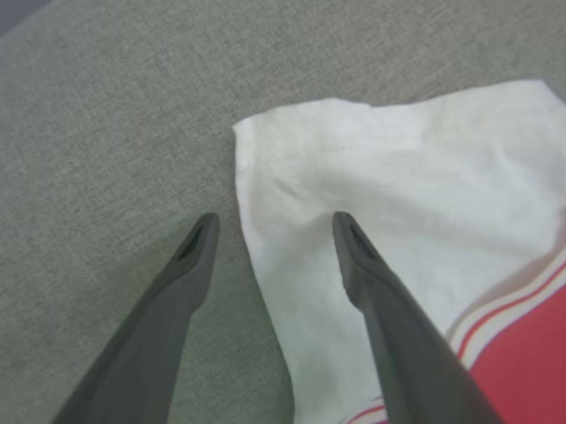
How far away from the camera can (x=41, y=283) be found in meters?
0.099

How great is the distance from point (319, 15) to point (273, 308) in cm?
11.2

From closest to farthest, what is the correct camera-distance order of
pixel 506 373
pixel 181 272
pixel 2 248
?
pixel 181 272 < pixel 2 248 < pixel 506 373

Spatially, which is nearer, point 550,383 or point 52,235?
point 52,235

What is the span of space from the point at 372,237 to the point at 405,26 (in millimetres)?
82

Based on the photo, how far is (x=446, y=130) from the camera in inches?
4.21

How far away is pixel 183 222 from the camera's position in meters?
0.103

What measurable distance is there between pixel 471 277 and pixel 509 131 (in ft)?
0.190

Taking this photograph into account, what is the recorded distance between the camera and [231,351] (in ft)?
0.352

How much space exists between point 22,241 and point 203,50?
0.097 meters

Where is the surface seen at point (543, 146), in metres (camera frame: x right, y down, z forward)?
(0.102, -0.026, 0.114)

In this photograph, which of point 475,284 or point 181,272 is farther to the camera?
point 475,284

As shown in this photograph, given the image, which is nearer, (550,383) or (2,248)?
(2,248)

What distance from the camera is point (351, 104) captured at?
106 mm

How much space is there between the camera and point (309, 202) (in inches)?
4.26

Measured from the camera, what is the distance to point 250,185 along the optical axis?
0.103 m

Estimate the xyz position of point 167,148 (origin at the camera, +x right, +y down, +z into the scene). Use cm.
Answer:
(-4.2, -2.3, 10.2)

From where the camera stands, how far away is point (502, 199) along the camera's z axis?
11.3cm

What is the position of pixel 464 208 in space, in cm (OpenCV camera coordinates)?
(6.8, -0.1, 11.1)

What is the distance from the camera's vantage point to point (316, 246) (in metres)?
0.110

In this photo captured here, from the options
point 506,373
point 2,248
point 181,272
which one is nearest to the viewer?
point 181,272

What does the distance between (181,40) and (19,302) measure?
4.54 inches

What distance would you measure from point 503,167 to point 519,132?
0.016 meters
